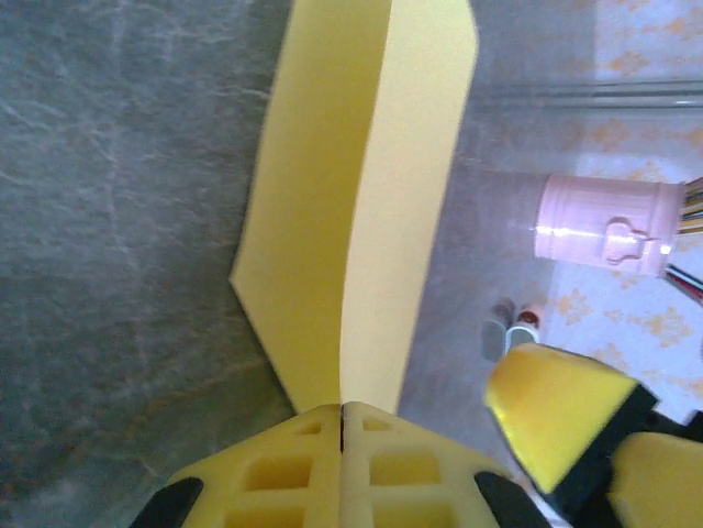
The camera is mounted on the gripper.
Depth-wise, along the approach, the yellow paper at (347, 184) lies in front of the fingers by 3.8cm.
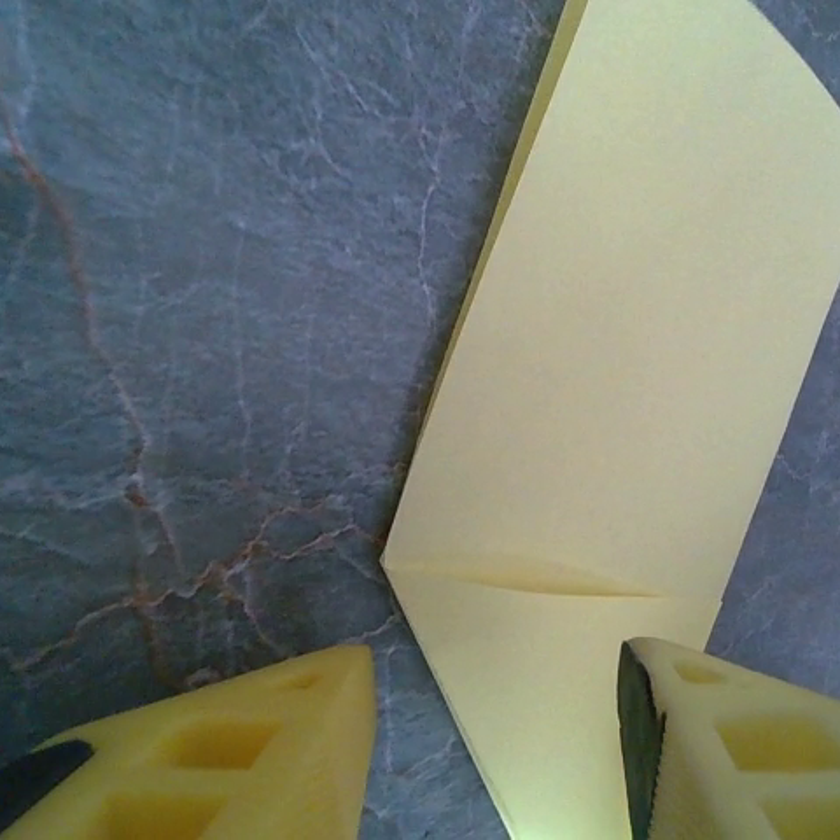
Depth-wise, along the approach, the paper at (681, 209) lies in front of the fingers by 6.4cm.
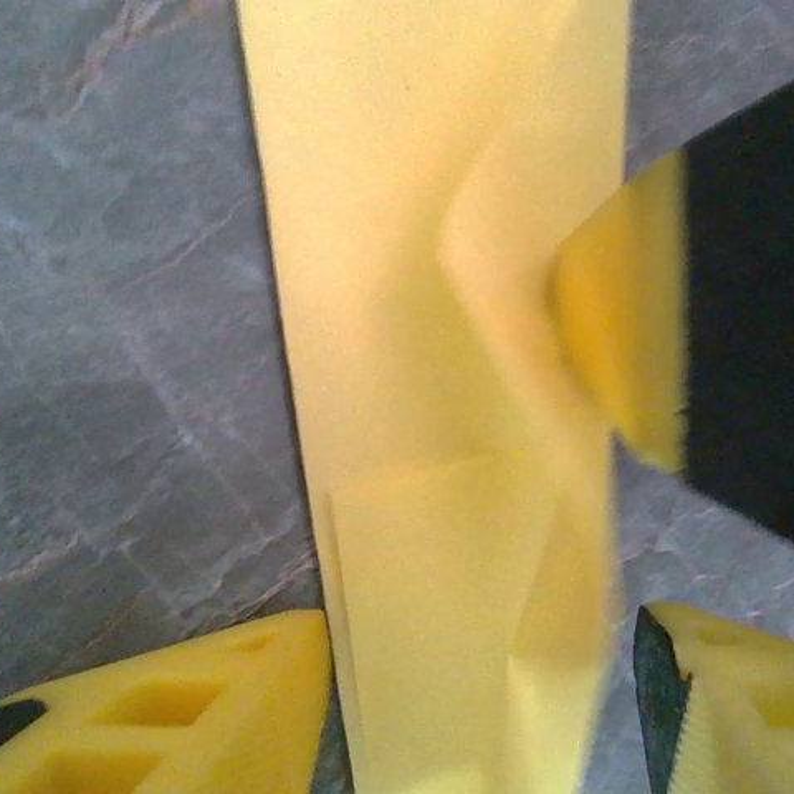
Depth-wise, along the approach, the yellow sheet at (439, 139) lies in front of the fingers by 5.1cm.
